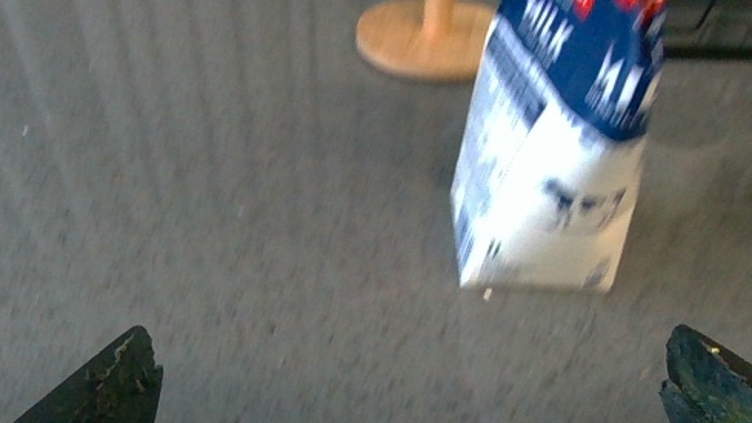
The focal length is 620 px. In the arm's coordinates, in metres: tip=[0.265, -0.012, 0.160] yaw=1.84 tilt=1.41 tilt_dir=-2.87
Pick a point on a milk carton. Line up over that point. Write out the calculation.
Milk carton: pixel (552, 182)
Going straight down, the gripper lands: below the picture
Gap right in the picture ≈ 0.071 m
Gap up in the picture ≈ 0.122 m
Picture right, in the arm's axes = (cos(yaw), sin(yaw)) = (cos(1.84), sin(1.84)) = (-0.266, 0.964)
Picture up, in the arm's axes = (-sin(yaw), cos(yaw)) = (-0.964, -0.266)
Move = gap right × picture right + gap up × picture up = 0.071 × (-0.266, 0.964) + 0.122 × (-0.964, -0.266) = (-0.136, 0.036) m
New position = tip + move = (0.265, -0.012) + (-0.136, 0.036) = (0.129, 0.024) m
Distance to move = √((-0.136)² + 0.036²) = 0.141 m
Lined up already (within 0.02 m)? 0.141 ≥ 0.02, so no
